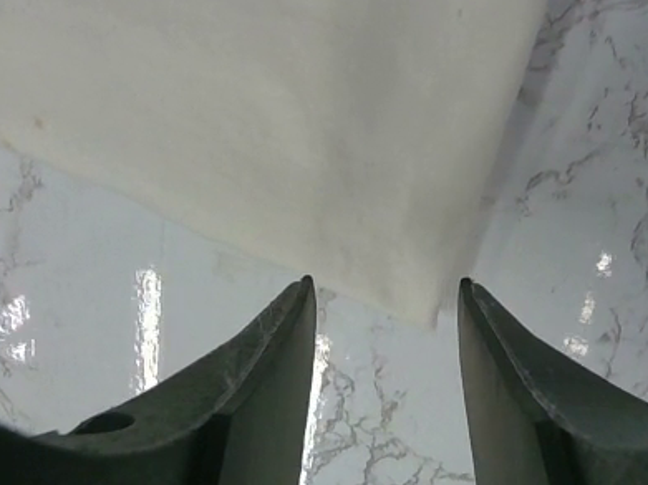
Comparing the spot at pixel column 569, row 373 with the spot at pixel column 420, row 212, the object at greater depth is the spot at pixel column 420, row 212.
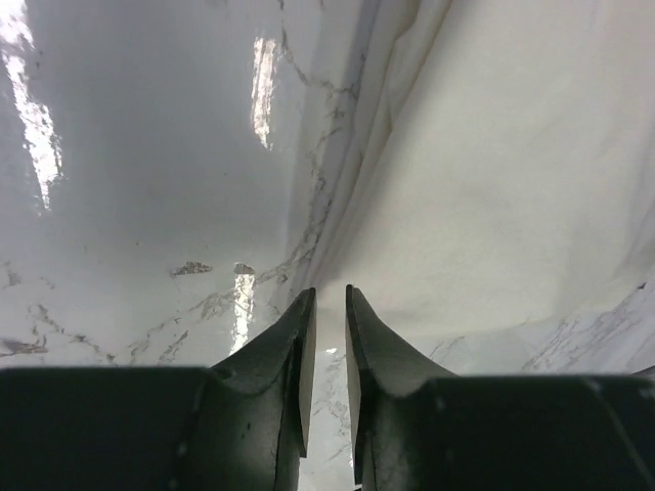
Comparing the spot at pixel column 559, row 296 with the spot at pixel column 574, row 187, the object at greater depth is the spot at pixel column 559, row 296.
